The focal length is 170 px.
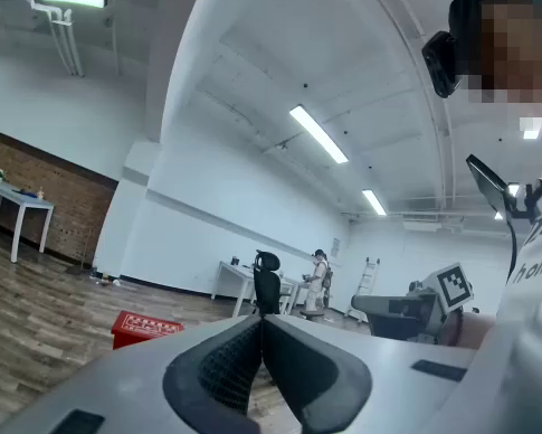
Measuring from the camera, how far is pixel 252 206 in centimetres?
325.7

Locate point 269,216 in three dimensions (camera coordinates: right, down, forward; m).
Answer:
(-0.021, -0.013, 3.518)

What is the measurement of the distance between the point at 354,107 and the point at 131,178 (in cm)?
331.1

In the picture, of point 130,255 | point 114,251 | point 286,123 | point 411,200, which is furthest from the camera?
point 411,200

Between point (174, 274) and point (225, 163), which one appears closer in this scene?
point (174, 274)

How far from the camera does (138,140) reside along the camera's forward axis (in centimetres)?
188.2

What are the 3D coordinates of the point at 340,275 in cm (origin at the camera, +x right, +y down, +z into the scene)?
(227.8, 187.3, 512.4)

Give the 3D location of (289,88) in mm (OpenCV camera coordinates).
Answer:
(292, -1831, 2140)

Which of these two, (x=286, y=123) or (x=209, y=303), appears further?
(x=286, y=123)

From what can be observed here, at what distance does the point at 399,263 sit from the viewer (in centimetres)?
400.9

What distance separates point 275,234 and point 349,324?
2934 mm

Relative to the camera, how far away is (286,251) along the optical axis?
3864 millimetres

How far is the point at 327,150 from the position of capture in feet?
7.977

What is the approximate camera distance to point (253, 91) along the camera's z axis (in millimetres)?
2293

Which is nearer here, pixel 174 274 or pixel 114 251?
pixel 114 251

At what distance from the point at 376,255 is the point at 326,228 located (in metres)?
1.741

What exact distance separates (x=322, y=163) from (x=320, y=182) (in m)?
0.450

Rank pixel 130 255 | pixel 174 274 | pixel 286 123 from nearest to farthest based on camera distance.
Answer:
pixel 130 255 → pixel 174 274 → pixel 286 123

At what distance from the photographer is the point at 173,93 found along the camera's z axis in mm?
1396

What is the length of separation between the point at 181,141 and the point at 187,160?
334 mm

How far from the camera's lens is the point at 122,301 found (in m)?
1.407

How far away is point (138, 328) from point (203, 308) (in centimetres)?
194.4

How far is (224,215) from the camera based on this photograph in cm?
290.7
